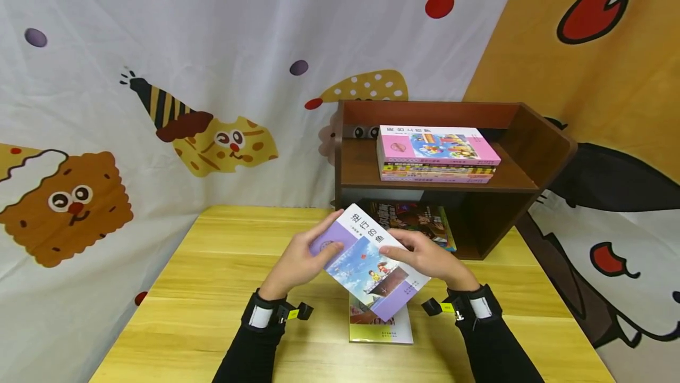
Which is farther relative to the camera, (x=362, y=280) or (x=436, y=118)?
(x=436, y=118)

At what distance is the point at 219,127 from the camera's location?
0.60 meters

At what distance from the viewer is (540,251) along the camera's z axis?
2.291 feet

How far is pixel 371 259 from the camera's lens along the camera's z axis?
1.467 ft

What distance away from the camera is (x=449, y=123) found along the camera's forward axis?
0.58m

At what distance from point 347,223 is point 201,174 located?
48.7 centimetres

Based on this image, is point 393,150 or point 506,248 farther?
point 506,248

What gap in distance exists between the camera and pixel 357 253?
17.53 inches

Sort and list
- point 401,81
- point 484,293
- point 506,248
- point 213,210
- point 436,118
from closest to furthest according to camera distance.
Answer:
point 484,293
point 401,81
point 436,118
point 506,248
point 213,210

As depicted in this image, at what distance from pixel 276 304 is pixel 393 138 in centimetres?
39.8

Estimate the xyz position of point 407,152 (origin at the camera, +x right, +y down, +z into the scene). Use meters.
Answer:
(0.134, -0.082, 0.466)

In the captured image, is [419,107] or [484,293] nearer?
[484,293]

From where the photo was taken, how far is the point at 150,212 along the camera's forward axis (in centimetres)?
64.6

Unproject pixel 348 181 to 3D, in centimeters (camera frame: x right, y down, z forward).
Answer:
(2.4, -2.3, 50.9)

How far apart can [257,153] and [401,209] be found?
0.44 m

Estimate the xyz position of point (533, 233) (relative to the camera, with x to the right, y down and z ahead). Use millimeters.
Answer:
(568, 132, 718)

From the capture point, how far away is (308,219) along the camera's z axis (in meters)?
0.79

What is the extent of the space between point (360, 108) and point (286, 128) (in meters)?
0.18

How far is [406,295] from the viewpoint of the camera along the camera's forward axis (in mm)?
449

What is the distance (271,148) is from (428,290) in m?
0.57

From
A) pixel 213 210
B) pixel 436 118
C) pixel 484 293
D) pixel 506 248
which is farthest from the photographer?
pixel 213 210

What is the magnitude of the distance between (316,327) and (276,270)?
0.23 m

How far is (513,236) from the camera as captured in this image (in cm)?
74.6
